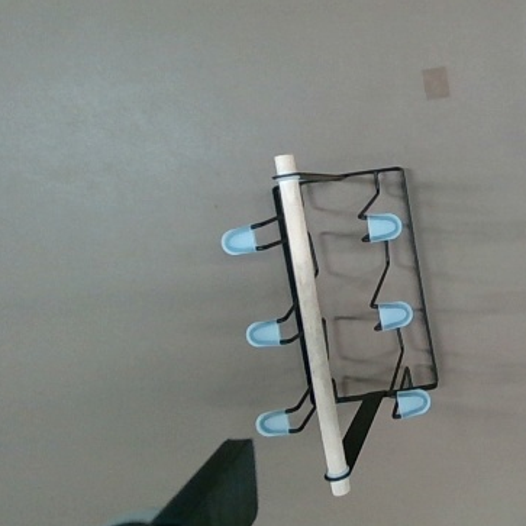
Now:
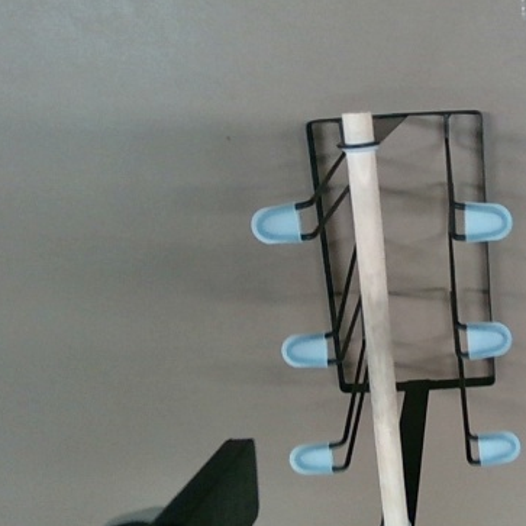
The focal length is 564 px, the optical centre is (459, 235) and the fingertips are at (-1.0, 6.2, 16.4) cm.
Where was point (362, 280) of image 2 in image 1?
[296, 270]
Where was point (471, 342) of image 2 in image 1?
[383, 316]
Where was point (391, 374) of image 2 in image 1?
[322, 338]
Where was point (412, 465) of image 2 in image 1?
[357, 438]
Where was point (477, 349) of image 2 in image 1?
[388, 323]
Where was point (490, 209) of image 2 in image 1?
[386, 217]
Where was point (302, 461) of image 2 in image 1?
[265, 426]
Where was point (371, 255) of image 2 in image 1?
[299, 249]
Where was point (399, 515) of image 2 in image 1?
[337, 456]
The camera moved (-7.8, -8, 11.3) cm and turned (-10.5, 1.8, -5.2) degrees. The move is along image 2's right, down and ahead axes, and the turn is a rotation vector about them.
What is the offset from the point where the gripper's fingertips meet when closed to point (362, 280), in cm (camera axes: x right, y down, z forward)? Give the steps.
In image 1: (296, 270)
Lens distortion: small
Corrected for the turn = (296, 270) rotated by (10.5, -1.8, 5.2) degrees = (277, 150)
Shift in y = 150 − 280 = -130 px
Pixels from centre = 150 − 235 = -85 px
Depth = (focal length × move down − pixels from centre × move ahead) / shift = (564 × (-8) − (-85) × 11.3) / (-130) = (-4512 − (-960.5)) / (-130) = -3551.5 / (-130) = 27.3 cm
Right of the camera = (x − centre x) × depth / focal length = (362 − 459) × 27.3 / 564 = -4.7 cm
Down from the camera = (y − centre y) × depth / focal length = (280 − 235) × 27.3 / 564 = 2.2 cm
Offset = (right, down, depth) − fingertips = (-4.7, 2.2, 27.3) − (-1.0, 6.2, 16.4) = (-3.7, -4.0, 10.9) cm
Between the fingers? no
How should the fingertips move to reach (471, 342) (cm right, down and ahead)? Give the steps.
In image 1: (383, 316)
Lens distortion: small
Corrected for the turn = (383, 316) rotated by (10.5, -1.8, 5.2) degrees = (363, 204)
Shift in y = 204 − 342 = -138 px
Pixels from centre = 204 − 235 = -31 px
Depth = (focal length × move down − pixels from centre × move ahead) / shift = (564 × (-8) − (-31) × 11.3) / (-138) = (-4512 − (-350.3)) / (-138) = -4161.7 / (-138) = 30.2 cm
Right of the camera = (x − centre x) × depth / focal length = (471 − 459) × 30.2 / 564 = 0.6 cm
Down from the camera = (y − centre y) × depth / focal length = (342 − 235) × 30.2 / 564 = 5.7 cm
Offset = (right, down, depth) − fingertips = (0.6, 5.7, 30.2) − (-1.0, 6.2, 16.4) = (1.6, -0.5, 13.8) cm
Between the fingers? no
